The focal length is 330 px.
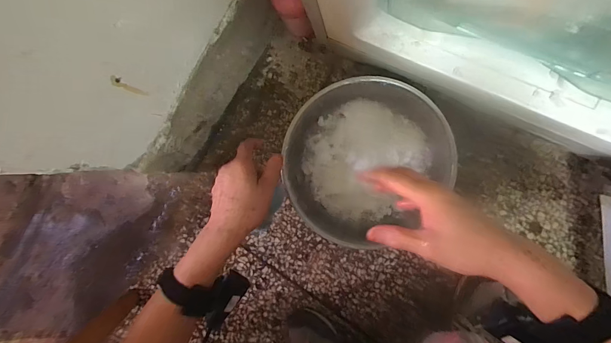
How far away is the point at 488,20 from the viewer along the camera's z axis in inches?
14.50

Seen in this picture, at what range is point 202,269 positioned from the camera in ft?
1.249

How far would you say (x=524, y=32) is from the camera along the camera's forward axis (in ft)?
1.179

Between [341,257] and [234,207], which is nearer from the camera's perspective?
[234,207]

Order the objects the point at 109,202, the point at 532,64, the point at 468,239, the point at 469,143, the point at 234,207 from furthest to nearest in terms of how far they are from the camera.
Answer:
the point at 109,202 > the point at 469,143 > the point at 532,64 > the point at 234,207 > the point at 468,239

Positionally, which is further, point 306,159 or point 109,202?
point 109,202

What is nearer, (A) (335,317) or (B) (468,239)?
(B) (468,239)

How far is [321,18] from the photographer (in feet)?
1.568

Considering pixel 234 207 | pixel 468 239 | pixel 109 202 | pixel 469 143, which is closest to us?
pixel 468 239

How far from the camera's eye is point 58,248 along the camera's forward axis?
0.754 metres

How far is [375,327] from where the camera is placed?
0.651 meters

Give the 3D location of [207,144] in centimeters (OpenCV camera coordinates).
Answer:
(-19.7, -5.5, 67.5)

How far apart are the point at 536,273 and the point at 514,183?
1.231 ft

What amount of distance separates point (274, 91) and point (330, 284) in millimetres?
405

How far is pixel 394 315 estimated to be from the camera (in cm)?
63.3

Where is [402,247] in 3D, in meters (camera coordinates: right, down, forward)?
(0.095, 0.074, 0.325)

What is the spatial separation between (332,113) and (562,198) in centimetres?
43.3

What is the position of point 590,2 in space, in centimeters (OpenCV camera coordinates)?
(22.5, -13.3, 26.3)

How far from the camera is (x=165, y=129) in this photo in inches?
21.32

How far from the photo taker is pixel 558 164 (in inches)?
22.93

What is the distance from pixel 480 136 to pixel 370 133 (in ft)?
0.680

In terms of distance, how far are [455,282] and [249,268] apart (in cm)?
40.0

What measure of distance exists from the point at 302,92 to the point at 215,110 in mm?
174
